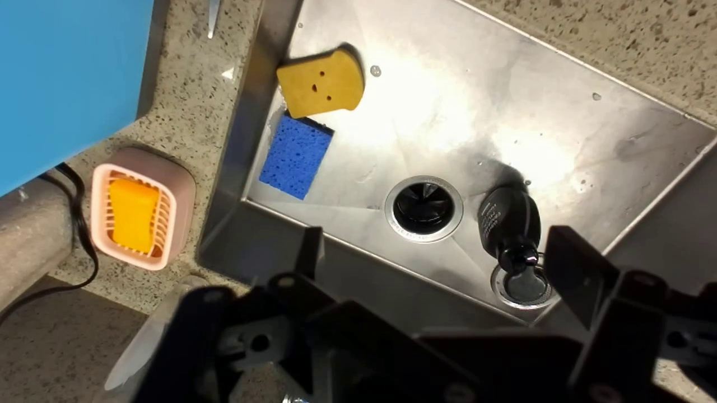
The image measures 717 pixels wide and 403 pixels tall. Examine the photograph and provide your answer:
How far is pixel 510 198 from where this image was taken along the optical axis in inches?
21.07

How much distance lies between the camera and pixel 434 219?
0.632 metres

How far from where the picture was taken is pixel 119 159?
1.365 ft

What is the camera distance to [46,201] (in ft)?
1.460

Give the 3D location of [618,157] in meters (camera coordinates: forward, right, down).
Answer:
(0.544, 0.341, -0.060)

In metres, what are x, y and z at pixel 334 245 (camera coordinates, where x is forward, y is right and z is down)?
(0.649, -0.042, 0.069)

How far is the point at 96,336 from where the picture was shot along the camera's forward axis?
1.697 ft

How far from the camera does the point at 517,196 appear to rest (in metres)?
0.535

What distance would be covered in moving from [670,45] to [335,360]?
0.377 metres

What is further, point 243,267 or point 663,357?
point 243,267

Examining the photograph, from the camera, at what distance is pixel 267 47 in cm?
43.3

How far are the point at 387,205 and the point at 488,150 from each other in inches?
6.44

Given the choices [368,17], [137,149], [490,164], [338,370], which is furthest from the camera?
[490,164]

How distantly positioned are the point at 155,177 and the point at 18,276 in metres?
0.181

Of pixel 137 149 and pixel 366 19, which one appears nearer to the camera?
pixel 137 149

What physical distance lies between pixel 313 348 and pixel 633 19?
362 millimetres

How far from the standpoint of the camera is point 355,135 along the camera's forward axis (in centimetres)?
57.4
